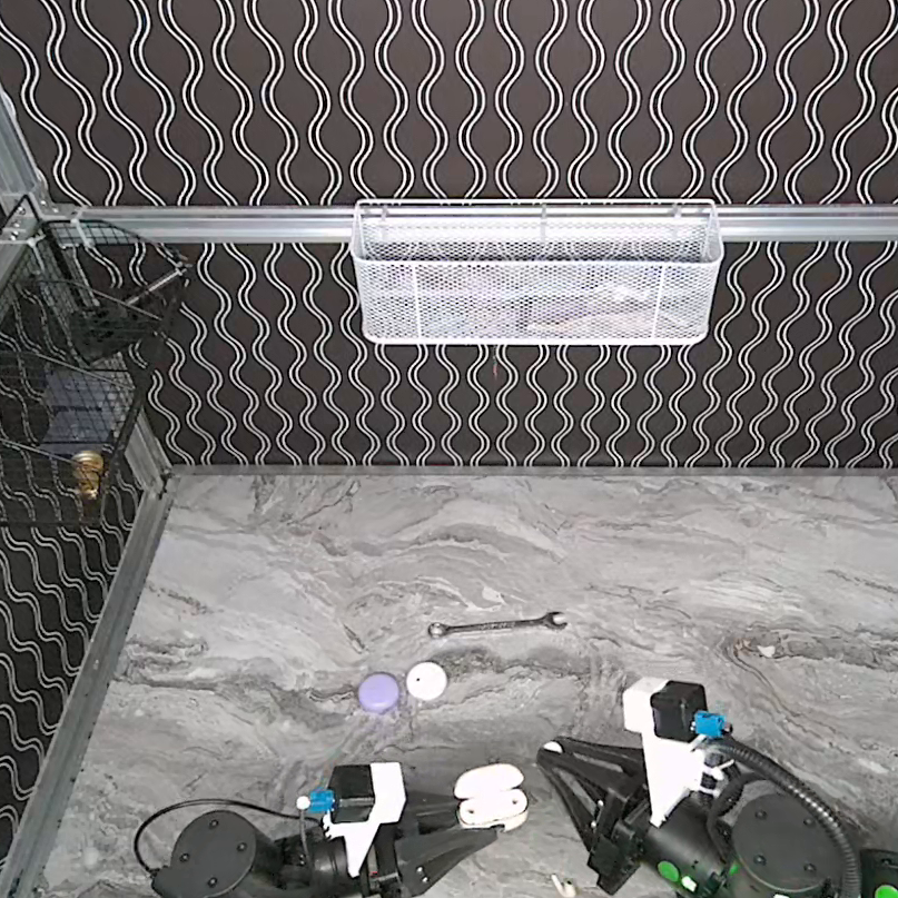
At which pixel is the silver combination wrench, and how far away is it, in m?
(553, 620), 1.062 m
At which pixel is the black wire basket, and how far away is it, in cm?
(33, 417), 94.9 cm
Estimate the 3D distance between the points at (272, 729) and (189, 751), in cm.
9.4
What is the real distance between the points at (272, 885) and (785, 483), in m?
0.917
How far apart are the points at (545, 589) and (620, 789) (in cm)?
55.2
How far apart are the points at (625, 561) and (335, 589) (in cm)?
39.2
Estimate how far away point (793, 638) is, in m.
1.055
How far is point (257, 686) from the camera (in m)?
1.010
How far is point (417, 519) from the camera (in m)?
1.172
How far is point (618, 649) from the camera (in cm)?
104.0
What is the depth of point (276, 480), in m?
1.219
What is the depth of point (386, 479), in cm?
122.4
